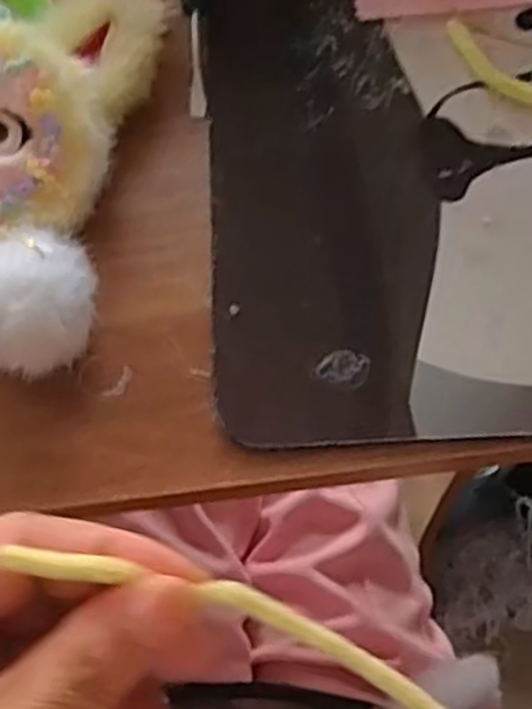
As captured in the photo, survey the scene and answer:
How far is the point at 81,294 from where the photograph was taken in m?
0.261

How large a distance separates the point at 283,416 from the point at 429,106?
0.138 m

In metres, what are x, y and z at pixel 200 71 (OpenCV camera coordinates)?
(-0.025, -0.109, 0.332)

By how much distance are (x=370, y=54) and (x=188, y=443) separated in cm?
17.3

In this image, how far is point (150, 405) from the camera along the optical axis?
0.892 feet

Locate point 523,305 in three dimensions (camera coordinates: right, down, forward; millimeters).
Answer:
(85, -16, 282)

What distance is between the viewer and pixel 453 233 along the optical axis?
0.295 meters

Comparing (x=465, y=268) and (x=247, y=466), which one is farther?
(x=465, y=268)

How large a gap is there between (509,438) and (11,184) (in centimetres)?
17.9

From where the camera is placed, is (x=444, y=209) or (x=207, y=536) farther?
(x=207, y=536)

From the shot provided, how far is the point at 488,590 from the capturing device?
32.70 inches

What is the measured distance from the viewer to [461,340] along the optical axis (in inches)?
10.91

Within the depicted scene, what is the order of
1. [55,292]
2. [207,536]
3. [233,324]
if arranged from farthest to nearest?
[207,536] > [233,324] > [55,292]

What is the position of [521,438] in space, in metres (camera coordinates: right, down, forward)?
(0.079, 0.026, 0.262)

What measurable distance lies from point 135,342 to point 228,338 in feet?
0.104

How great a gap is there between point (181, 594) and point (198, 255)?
0.140m

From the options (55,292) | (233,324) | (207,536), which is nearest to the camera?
(55,292)

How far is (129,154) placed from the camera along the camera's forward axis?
0.315 meters

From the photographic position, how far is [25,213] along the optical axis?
0.274m

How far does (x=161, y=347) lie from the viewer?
0.280 m

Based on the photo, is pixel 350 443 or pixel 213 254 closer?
pixel 350 443

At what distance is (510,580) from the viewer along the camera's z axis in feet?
2.725

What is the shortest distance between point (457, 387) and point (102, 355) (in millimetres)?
116
